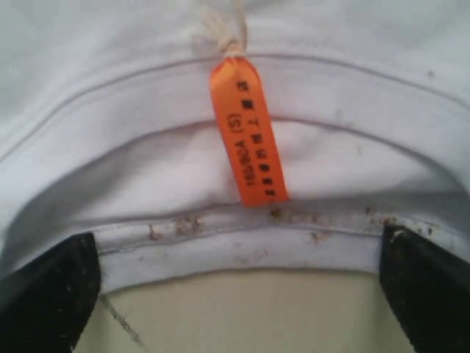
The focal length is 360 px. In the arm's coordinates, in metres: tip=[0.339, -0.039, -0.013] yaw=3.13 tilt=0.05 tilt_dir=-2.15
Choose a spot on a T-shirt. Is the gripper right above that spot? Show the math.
T-shirt: at (113, 154)
Going straight down, the gripper lands at: (237, 248)
Offset right in the picture ≈ -0.040 m
Offset up in the picture ≈ 0.033 m
Picture right, in the arm's axes = (cos(yaw), sin(yaw)) = (cos(3.13), sin(3.13)) = (-1.000, 0.012)
Picture up, in the arm's axes = (-sin(yaw), cos(yaw)) = (-0.012, -1.000)
Move = offset right × picture right + offset up × picture up = -0.040 × (-1.000, 0.012) + 0.033 × (-0.012, -1.000) = (0.040, -0.033) m
Target = tip + move = (0.339, -0.039) + (0.040, -0.033) = (0.379, -0.072) m
Distance to move = √(0.040² + (-0.033)²) = 0.052 m
Lined up (within 0.02 m)? 0.052 ≥ 0.02, so no
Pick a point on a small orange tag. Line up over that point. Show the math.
Small orange tag: at (244, 120)
Going straight down, the gripper lands at: (237, 248)
Offset right in the picture ≈ 0.000 m
Offset up in the picture ≈ 0.047 m
Picture right, in the arm's axes = (cos(yaw), sin(yaw)) = (cos(3.13), sin(3.13)) = (-1.000, 0.012)
Picture up, in the arm's axes = (-sin(yaw), cos(yaw)) = (-0.012, -1.000)
Move = offset right × picture right + offset up × picture up = 0.000 × (-1.000, 0.012) + 0.047 × (-0.012, -1.000) = (-0.001, -0.047) m
Target = tip + move = (0.339, -0.039) + (-0.001, -0.047) = (0.338, -0.086) m
Distance to move = √((-0.001)² + (-0.047)²) = 0.047 m
Lined up already (within 0.02 m)? 0.047 ≥ 0.02, so no
